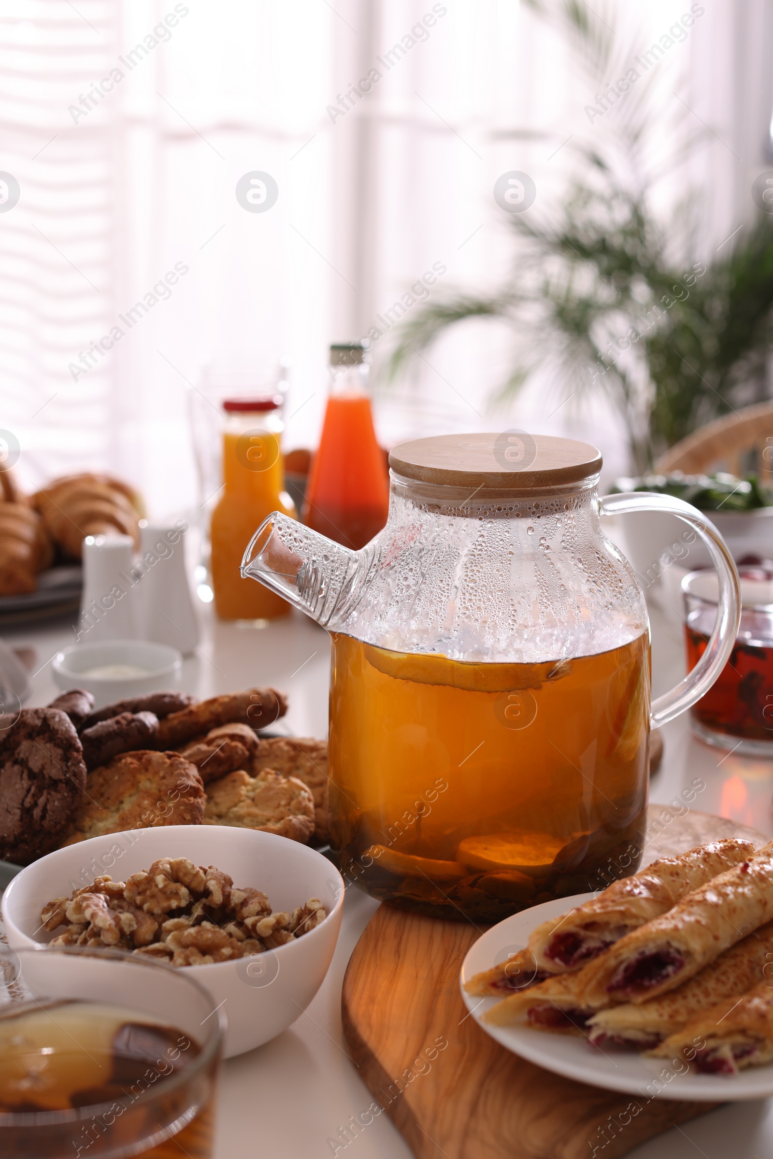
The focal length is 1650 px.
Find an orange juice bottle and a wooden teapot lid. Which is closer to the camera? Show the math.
Orange juice bottle: at (247, 506), depth: about 116.8 cm
Wooden teapot lid: at (496, 460), depth: about 71.4 cm
Comparison: 71.4 < 116.8
Closer to the camera: wooden teapot lid
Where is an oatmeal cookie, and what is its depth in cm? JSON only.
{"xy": [139, 795], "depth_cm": 77.1}
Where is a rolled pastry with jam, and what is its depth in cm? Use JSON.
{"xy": [608, 917], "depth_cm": 64.8}
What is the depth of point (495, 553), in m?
0.72
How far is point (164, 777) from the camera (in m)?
0.77
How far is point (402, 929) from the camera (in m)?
0.73
